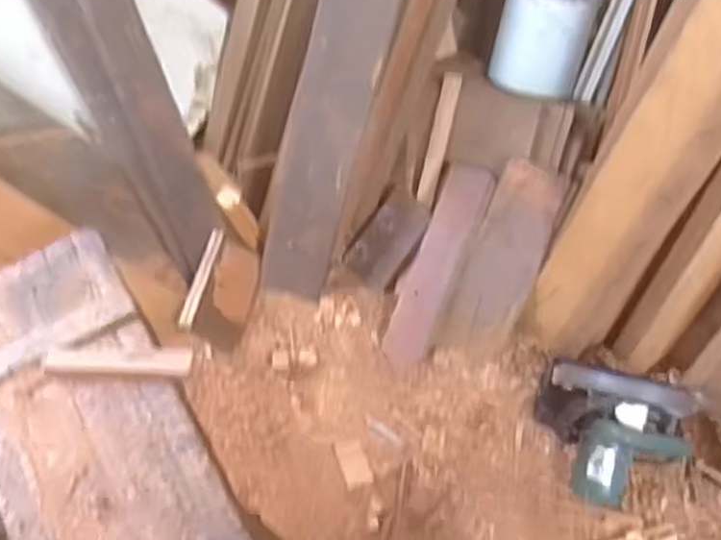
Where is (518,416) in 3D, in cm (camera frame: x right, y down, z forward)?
(28.2, 26.1, 134.5)

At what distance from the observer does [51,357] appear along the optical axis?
79.5 cm

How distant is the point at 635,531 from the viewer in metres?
1.20

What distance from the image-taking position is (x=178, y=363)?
2.600 feet

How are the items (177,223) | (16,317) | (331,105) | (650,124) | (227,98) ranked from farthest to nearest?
(227,98)
(177,223)
(331,105)
(650,124)
(16,317)

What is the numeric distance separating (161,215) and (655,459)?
968 mm

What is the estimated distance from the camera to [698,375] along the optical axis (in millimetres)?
1295

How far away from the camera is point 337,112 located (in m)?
1.31

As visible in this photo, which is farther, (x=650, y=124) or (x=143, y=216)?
(x=143, y=216)

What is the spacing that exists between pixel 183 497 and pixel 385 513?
627mm

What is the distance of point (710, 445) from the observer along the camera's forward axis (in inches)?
49.65

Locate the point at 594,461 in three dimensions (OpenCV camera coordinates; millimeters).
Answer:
(383, 314, 1225)

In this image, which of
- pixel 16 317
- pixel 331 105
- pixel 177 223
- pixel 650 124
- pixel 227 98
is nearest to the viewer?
pixel 16 317

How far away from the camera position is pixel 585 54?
1.47 metres

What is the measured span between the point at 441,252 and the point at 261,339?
0.37m

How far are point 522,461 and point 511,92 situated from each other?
25.91 inches

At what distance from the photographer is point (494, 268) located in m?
1.39

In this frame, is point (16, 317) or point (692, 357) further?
point (692, 357)

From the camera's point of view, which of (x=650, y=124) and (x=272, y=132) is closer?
(x=650, y=124)

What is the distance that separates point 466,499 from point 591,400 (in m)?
0.27

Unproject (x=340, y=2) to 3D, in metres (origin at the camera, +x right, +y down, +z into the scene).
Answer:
(-0.029, -0.414, 1.232)

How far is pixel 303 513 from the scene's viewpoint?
49.79 inches

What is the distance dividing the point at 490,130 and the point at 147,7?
0.68 metres
